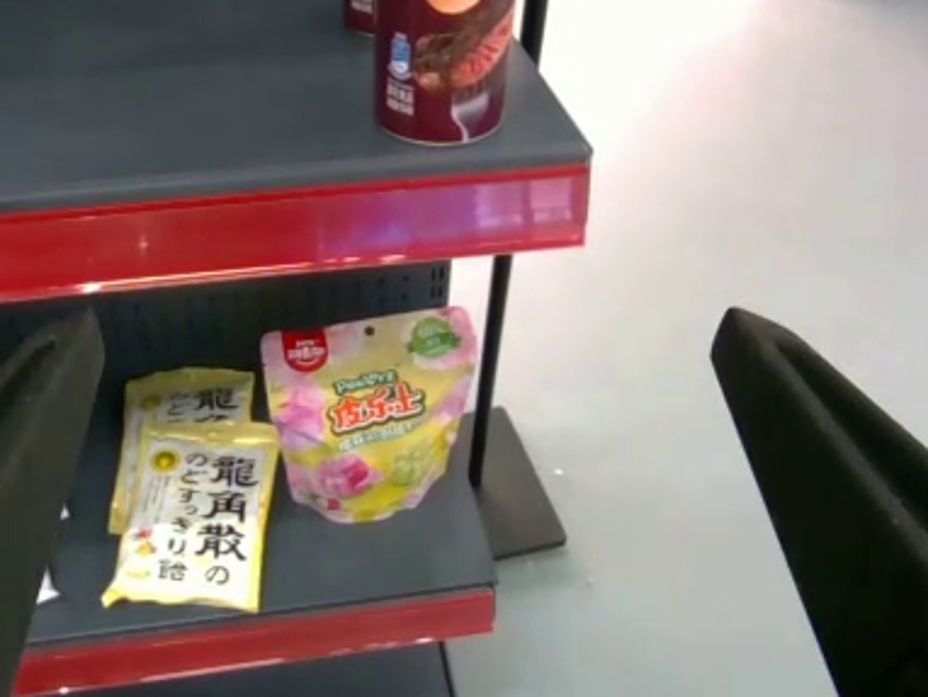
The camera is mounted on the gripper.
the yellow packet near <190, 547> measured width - 5 inches
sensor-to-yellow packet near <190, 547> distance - 28 inches
